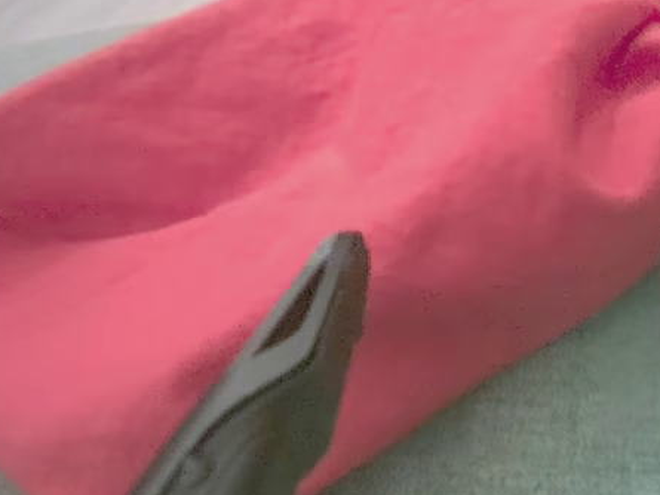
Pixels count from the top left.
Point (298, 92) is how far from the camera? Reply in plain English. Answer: It's roughly 0.195 metres from the lens.
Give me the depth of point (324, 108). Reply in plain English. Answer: Roughly 0.192 metres from the viewpoint.
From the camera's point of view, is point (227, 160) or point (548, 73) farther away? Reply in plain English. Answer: Point (227, 160) is further.
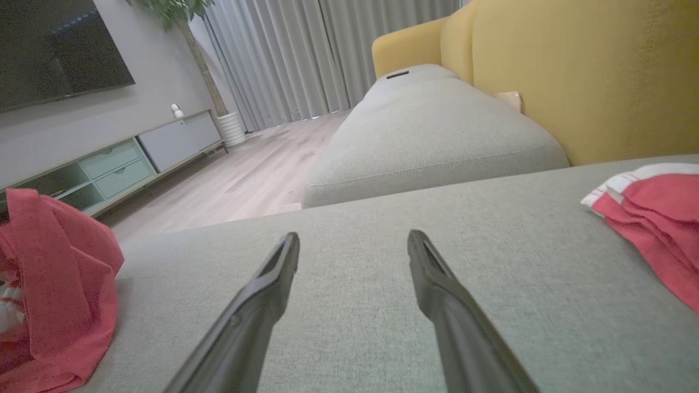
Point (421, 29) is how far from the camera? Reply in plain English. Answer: It's roughly 2.320 metres from the lens.
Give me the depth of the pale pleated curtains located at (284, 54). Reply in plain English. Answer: Roughly 3.365 metres from the viewpoint.
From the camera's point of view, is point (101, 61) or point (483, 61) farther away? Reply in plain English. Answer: Point (101, 61) is further.
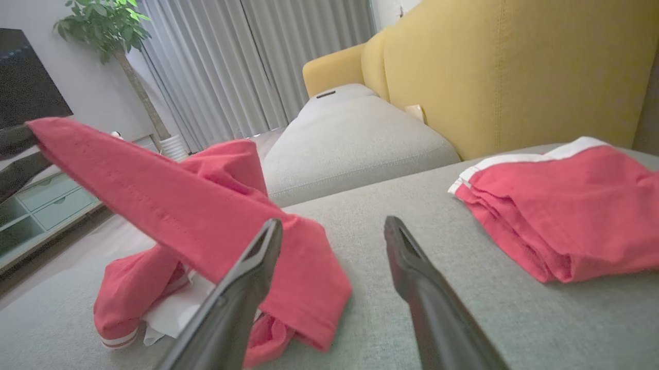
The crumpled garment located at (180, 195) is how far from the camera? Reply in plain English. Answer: It's roughly 0.166 metres from the lens.
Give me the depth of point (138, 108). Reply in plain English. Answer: Roughly 3.039 metres from the viewpoint.
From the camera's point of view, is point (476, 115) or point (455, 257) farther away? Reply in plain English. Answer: Point (476, 115) is further.
